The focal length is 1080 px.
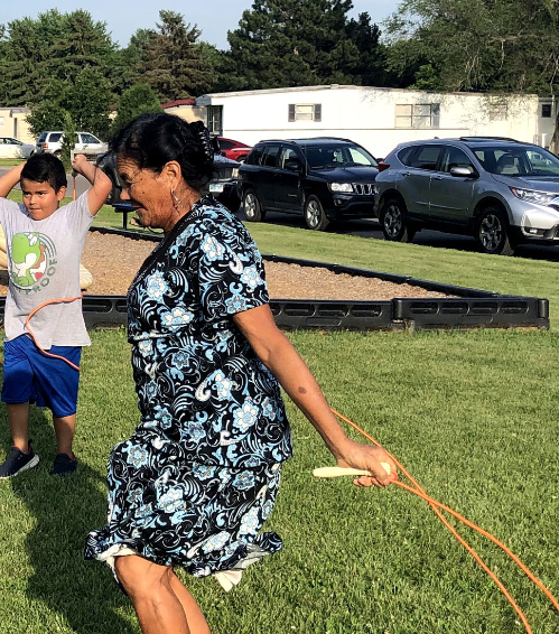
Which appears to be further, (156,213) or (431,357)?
(431,357)

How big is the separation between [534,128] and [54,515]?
5275 cm

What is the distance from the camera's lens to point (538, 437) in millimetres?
6509

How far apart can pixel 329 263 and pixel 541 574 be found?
30.0 feet

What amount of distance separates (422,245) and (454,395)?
37.4 ft

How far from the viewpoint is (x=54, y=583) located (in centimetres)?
423

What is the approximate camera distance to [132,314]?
9.91 feet

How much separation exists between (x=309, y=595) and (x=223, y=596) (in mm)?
341

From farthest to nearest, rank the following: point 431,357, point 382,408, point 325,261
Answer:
point 325,261 > point 431,357 > point 382,408

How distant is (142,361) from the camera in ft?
9.86

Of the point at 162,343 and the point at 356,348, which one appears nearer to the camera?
the point at 162,343

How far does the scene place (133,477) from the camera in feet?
9.70

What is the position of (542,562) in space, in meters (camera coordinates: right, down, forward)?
(1.12, 1.04, 4.60)

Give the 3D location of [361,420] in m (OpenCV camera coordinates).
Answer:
(0.51, 0.65, 6.80)

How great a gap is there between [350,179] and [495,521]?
16995mm

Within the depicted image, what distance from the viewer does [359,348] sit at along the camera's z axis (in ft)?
29.7

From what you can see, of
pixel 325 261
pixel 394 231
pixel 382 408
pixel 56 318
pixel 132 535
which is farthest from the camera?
pixel 394 231

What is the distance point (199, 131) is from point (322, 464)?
306 cm

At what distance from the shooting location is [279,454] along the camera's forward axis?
3.03 metres

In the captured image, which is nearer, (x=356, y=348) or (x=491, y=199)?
(x=356, y=348)

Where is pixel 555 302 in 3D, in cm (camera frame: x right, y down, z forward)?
(297, -15, 1179)

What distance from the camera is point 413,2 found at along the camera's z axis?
182ft

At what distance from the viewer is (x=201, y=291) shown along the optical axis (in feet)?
9.44
